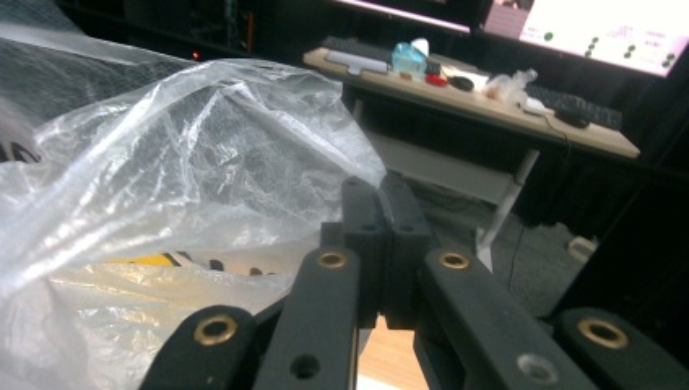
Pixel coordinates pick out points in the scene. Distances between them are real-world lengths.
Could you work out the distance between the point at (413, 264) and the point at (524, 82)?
1175 mm
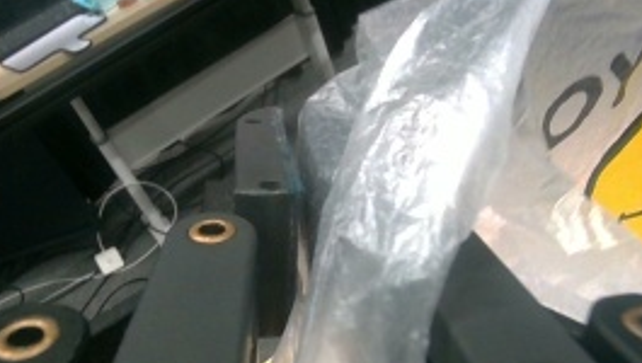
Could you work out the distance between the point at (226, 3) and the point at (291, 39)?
786 mm
